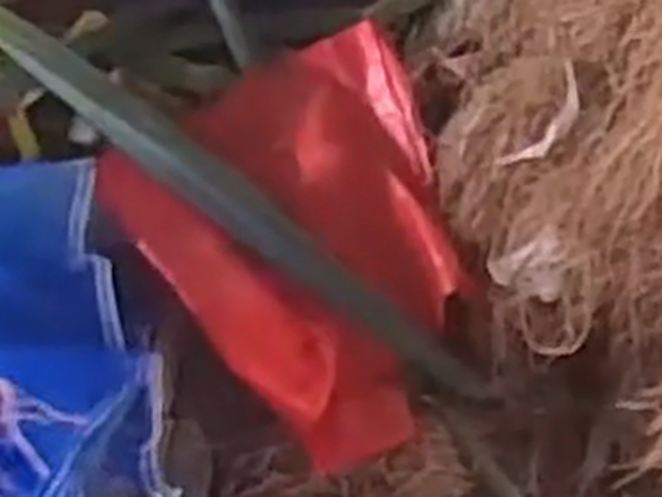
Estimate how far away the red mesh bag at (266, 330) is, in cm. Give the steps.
Opposite edges: (217, 94), (410, 439)
Physical span ≈ 23.3 cm
Span in pixels = √((410 - 217)² + (439 - 94)²) = 395 px
Focal length ≈ 1260 px
Depth = focal length × physical span / span in pixels = 1260 × 23.3 / 395 = 74.3 cm
